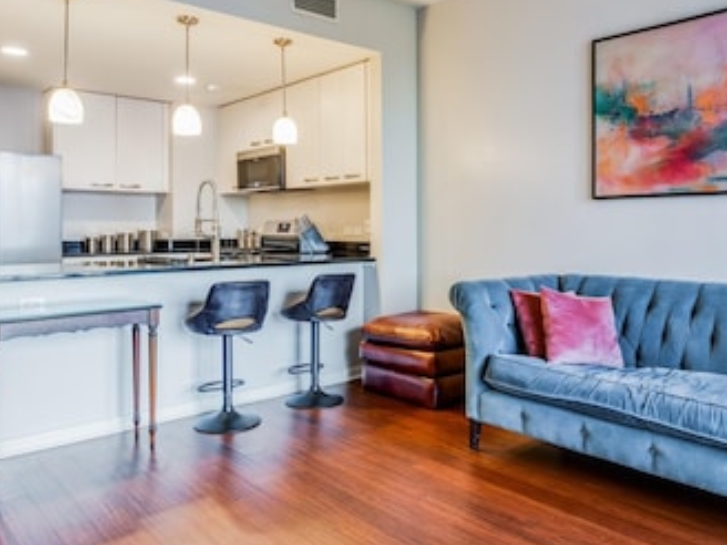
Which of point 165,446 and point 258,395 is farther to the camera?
point 258,395

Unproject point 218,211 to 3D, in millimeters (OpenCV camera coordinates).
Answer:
(-1566, -675, 7021)

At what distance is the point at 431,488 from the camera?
2959 millimetres

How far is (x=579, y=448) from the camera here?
9.64 ft

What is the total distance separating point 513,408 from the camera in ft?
10.5

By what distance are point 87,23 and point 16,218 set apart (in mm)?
2020

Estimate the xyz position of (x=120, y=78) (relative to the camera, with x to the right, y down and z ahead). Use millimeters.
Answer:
(-2105, -1696, 5572)

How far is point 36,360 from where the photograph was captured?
3485mm

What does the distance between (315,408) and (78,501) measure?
1586 millimetres

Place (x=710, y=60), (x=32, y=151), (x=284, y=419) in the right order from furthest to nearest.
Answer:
(x=32, y=151)
(x=284, y=419)
(x=710, y=60)

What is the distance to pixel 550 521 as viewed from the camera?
264 centimetres

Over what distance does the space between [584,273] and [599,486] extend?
4.43ft

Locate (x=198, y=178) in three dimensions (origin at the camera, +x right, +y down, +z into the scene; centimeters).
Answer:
(-176, -102, 692)

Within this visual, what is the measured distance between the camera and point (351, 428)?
3.78 meters

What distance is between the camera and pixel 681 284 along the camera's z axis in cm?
335

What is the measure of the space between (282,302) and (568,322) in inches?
77.8

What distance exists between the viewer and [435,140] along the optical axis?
4834mm

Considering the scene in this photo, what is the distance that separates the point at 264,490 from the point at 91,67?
3865 mm

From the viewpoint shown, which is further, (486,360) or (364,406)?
(364,406)

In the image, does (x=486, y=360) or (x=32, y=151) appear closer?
(x=486, y=360)

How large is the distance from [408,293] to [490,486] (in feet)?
7.11

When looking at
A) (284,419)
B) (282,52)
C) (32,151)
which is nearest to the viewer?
(284,419)

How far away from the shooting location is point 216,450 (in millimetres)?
3444
